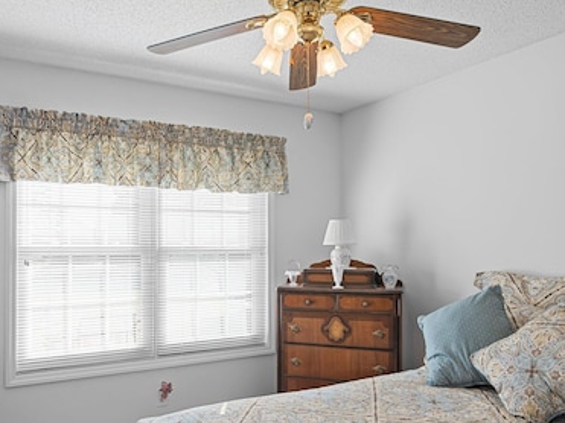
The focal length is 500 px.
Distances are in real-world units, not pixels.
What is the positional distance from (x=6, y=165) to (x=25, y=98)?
0.46 metres

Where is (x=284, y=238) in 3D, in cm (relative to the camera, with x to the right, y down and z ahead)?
(0, 23, 424)

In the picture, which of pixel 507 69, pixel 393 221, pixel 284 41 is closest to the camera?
pixel 284 41

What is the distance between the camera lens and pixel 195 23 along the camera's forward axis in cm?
272

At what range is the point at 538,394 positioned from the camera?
2.17m

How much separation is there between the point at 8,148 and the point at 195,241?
57.8 inches

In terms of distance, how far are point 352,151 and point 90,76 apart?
7.54 feet

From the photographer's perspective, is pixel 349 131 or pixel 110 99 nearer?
pixel 110 99

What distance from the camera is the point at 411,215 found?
4026 mm

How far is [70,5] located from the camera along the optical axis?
95.7 inches

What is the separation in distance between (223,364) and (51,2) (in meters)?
2.72

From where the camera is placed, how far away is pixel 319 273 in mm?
3852

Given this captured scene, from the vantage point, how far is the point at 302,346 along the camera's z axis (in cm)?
364

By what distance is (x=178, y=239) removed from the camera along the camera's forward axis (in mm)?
3705

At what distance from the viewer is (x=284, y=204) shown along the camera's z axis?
168 inches

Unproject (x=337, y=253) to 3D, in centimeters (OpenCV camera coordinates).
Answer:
(39, 32, 378)

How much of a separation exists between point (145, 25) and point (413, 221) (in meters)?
2.42

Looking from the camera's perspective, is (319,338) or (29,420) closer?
(29,420)

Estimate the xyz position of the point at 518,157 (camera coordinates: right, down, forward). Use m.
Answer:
(1.45, -0.32, 3.38)

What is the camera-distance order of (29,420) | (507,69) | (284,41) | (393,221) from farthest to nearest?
(393,221), (507,69), (29,420), (284,41)

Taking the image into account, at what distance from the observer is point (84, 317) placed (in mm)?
3205

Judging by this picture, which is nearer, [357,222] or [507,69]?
[507,69]

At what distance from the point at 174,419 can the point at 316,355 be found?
1.78m
